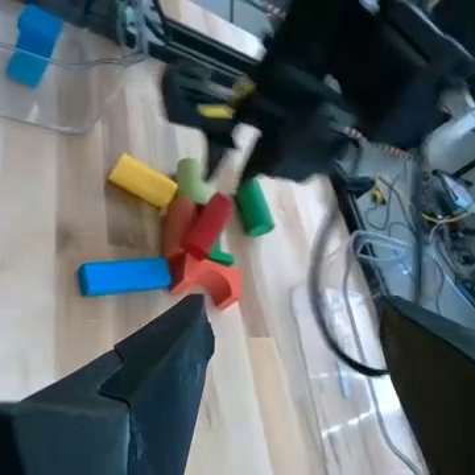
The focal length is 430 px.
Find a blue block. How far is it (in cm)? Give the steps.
Location: (108, 277)
Opposite edges: (78, 280), (169, 271)
Apparent size = √((169 − 78)² + (280 − 271)²) = 91 px
Real size ≈ 7.6 cm
Depth = focal length × real size / apparent size = 430 × 7.6 / 91 = 35.9 cm
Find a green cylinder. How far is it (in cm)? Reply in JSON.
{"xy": [257, 222], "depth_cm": 48.0}
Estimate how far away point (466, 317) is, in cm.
239.7
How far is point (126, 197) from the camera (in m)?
0.415
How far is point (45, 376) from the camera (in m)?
0.296
